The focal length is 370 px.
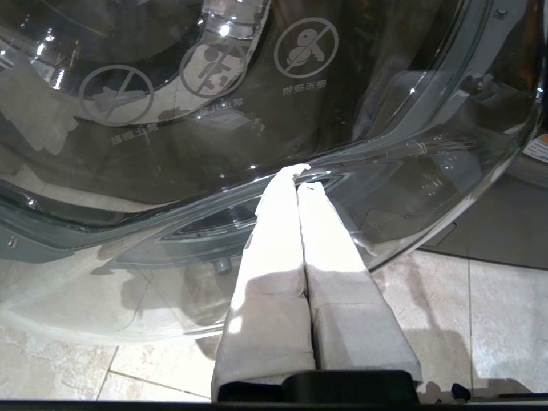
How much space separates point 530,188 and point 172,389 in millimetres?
692

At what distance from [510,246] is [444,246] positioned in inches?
4.43

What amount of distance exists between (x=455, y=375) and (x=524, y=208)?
32.8cm

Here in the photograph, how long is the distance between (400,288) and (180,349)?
1.514ft

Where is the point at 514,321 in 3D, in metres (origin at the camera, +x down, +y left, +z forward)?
(0.225, -0.467, 0.728)

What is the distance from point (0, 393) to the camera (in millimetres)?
704

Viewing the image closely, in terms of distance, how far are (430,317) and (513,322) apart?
15.8cm

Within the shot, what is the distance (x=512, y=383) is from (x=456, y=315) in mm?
142

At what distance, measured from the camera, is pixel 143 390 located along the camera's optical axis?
68.5 centimetres

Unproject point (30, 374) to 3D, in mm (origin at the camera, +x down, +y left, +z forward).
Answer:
(337, 485, 712)

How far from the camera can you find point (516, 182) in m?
0.549

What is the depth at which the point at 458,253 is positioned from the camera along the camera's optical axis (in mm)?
771

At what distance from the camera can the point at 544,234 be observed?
0.655 metres

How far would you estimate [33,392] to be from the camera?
27.39 inches

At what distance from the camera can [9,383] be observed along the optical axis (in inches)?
27.80

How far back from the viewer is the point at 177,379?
0.694m

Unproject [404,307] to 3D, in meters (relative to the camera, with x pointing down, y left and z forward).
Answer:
(0.204, -0.260, 0.744)

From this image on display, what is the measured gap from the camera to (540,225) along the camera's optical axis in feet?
2.074
